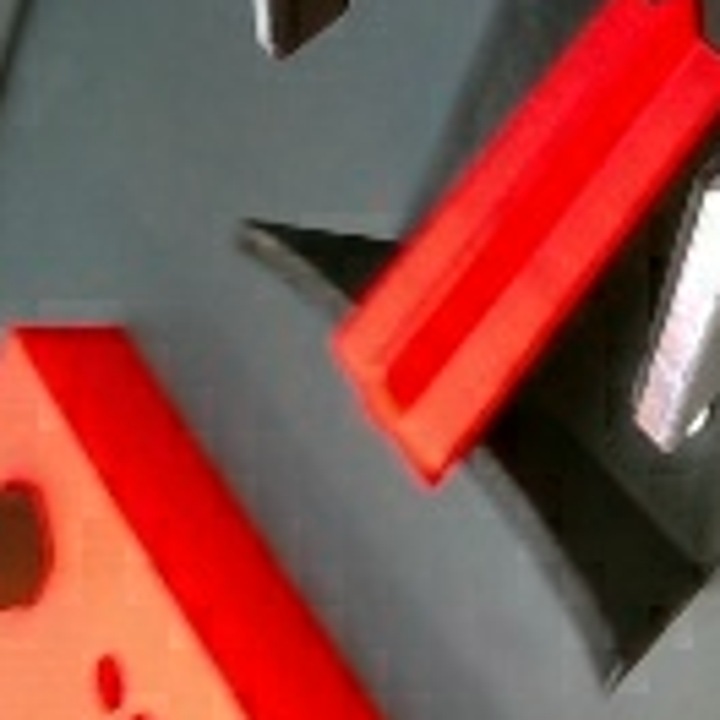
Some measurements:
Operator: How far is the point at pixel (635,548) from where the picture was taken?
Robot: Estimated at 20.6 cm.
Operator: How far is the surface at (30,106) from where the picture was taken?
Robot: The surface at (30,106) sits about 38.8 cm away.
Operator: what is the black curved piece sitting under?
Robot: it's under the end of a long red bar.
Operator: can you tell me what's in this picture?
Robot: a blurry close-up of red parts, a black curved piece and some shiny metal bits against a grey surface.
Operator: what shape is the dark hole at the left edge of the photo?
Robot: rounded, like an oval cut off by the edge
Operator: How far apart, point to point, are the surface at (30,106) and the point at pixel (635,548)?
Robot: Just about 30.5 cm.
